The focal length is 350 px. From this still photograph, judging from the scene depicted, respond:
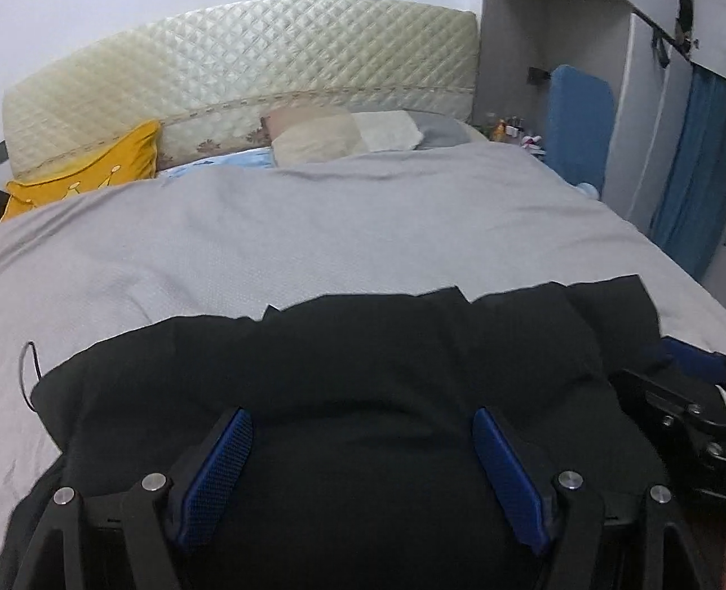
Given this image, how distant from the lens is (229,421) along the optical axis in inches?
3.94

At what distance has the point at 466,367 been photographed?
0.412 ft

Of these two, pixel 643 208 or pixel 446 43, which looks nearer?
pixel 446 43

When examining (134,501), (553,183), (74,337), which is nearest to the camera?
(134,501)

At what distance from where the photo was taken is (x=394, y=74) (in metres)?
1.004

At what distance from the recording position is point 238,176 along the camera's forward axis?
66.2 centimetres

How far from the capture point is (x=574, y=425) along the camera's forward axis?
11.2 cm

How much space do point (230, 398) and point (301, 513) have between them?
5.3cm

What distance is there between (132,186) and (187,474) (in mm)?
839

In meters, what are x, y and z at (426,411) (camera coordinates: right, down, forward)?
(0.022, 0.041, 0.114)

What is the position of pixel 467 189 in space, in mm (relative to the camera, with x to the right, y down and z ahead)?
(213, -219, 663)

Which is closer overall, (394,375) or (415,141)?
(394,375)

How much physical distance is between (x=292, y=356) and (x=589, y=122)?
4.075 ft

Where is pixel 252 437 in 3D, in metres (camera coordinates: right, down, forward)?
(-0.040, 0.051, 0.113)

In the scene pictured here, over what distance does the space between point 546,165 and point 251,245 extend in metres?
0.861

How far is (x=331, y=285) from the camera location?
1.472 feet

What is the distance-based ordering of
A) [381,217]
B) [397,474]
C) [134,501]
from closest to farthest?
[134,501], [397,474], [381,217]

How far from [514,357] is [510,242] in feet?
1.511

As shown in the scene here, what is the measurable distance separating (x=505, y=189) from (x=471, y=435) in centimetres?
68.2

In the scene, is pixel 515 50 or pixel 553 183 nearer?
pixel 553 183

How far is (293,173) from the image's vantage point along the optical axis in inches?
27.30

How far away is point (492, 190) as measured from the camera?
2.181ft

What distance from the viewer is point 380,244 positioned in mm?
526
